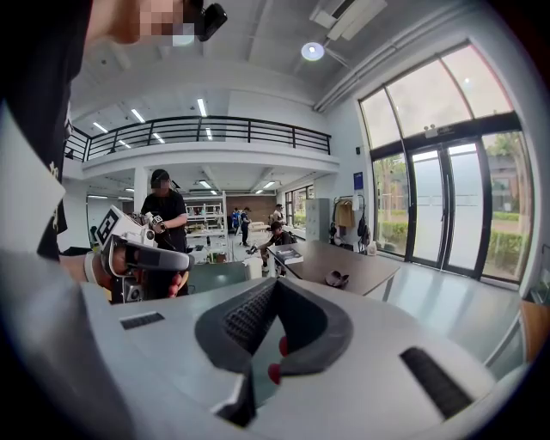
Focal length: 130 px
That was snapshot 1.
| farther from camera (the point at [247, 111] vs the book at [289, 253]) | The point at [247, 111] |
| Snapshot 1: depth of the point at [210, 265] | 2.9 metres |
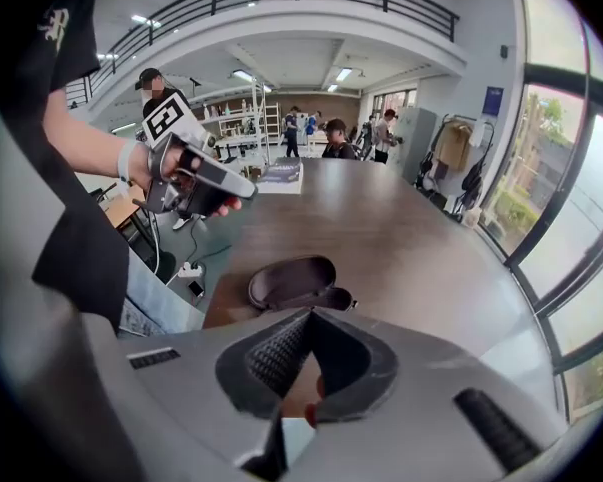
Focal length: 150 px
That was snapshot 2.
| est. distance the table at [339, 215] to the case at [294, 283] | 0.3 metres |
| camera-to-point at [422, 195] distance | 0.6 metres |
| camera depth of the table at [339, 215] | 0.5 metres |
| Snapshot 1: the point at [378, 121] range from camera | 2.4 metres |
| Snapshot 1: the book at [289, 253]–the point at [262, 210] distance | 5.1 metres |
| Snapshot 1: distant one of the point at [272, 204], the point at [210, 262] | The point at [272, 204] |
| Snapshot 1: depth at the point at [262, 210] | 6.2 metres |
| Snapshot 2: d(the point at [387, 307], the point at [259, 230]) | 0.4 metres |
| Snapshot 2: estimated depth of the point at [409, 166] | 2.5 metres |
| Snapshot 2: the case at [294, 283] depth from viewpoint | 0.3 metres |
